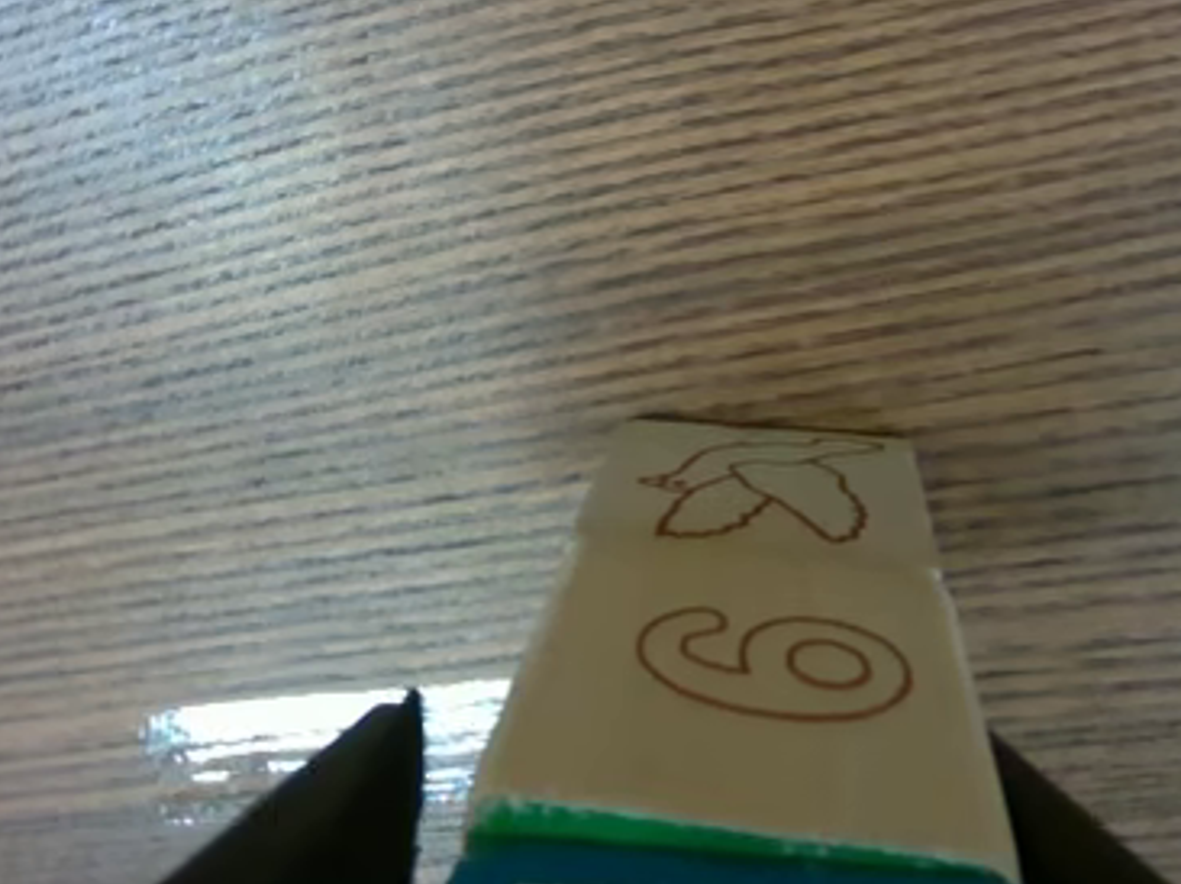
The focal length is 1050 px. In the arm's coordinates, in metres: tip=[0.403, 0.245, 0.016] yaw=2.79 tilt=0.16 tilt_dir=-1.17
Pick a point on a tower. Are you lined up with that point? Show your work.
Tower: at (766, 663)
Spot straight below the gripper: (696, 609)
Gap right in the image ≈ 0.009 m
Gap up in the image ≈ 0.017 m (measured in the arm's xy plane; from this camera angle, the point appears below the landing spot)
Image right, in the arm's axes = (cos(yaw), sin(yaw)) = (cos(2.79), sin(2.79)) = (-0.939, 0.344)
Image up, in the arm's axes = (-sin(yaw), cos(yaw)) = (-0.344, -0.939)
Move = gap right × image right + gap up × image up = 0.009 × (-0.939, 0.344) + 0.017 × (-0.344, -0.939) = (-0.014, -0.013) m
Target = tip + move = (0.403, 0.245) + (-0.014, -0.013) = (0.389, 0.232) m
Distance to move = √((-0.014)² + (-0.013)²) = 0.019 m
Lined up (within 0.02 m)? 0.019 < 0.02, so yes
